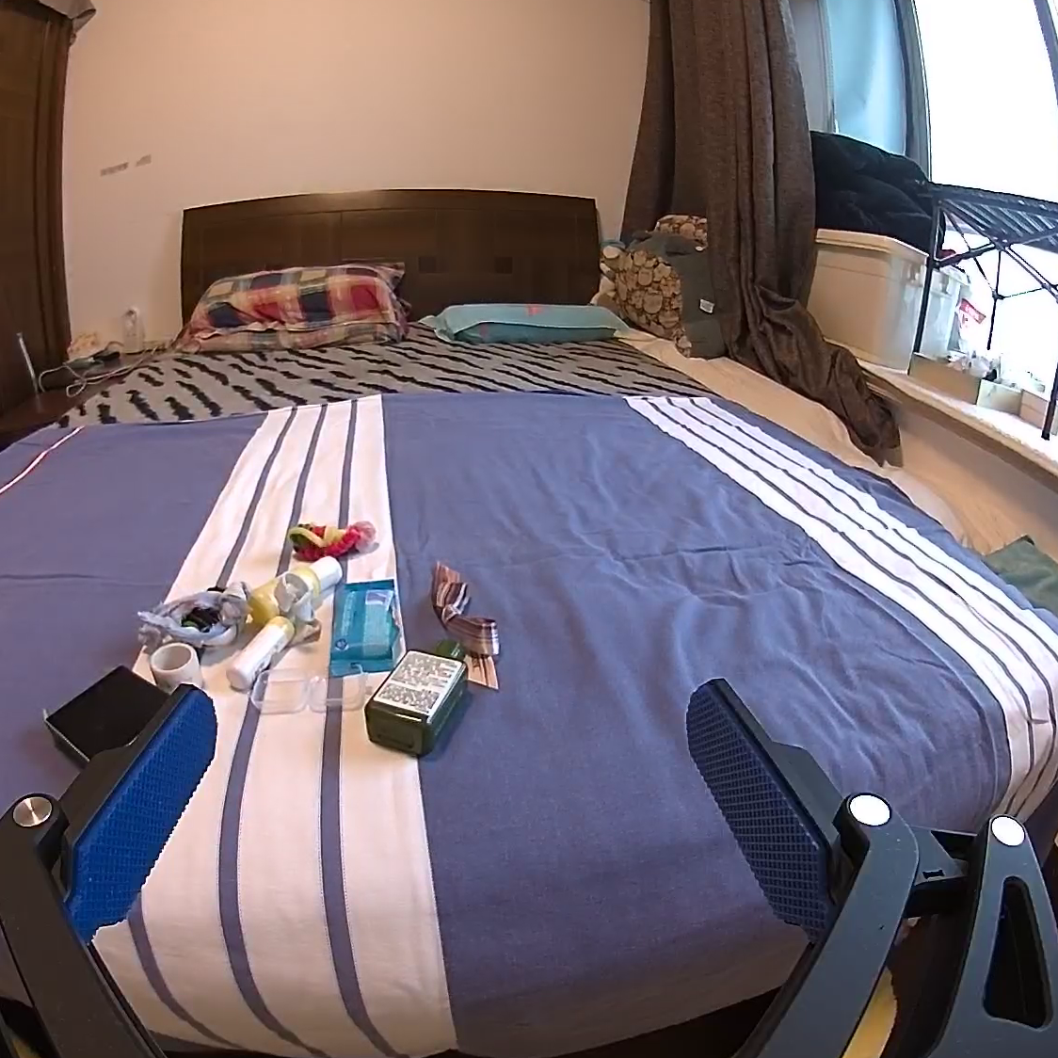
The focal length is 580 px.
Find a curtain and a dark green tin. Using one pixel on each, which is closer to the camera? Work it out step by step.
Curtain: pixel (732, 194), depth: about 127.0 cm
Dark green tin: pixel (417, 699), depth: about 30.8 cm
Depths: 30.8 < 127.0
Closer to the camera: dark green tin
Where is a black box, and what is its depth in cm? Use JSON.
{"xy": [106, 726], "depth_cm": 28.8}
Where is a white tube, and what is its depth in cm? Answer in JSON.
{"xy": [259, 650], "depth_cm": 37.1}
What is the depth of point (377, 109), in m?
1.639
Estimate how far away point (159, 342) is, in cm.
191.6
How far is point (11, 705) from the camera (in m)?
0.317
